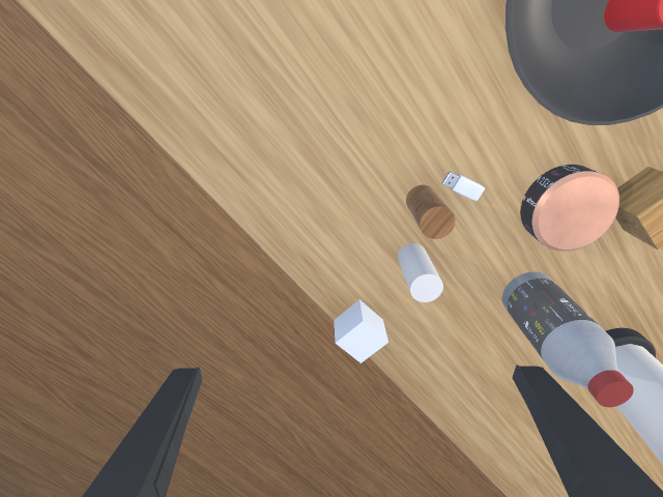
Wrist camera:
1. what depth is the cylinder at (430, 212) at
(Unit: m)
0.35 m
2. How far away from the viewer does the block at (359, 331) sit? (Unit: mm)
437 mm
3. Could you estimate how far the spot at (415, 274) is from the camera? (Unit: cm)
38 cm
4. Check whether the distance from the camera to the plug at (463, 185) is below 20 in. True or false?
true
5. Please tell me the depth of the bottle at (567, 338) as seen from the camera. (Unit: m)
0.36 m
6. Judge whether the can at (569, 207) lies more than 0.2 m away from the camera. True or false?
true
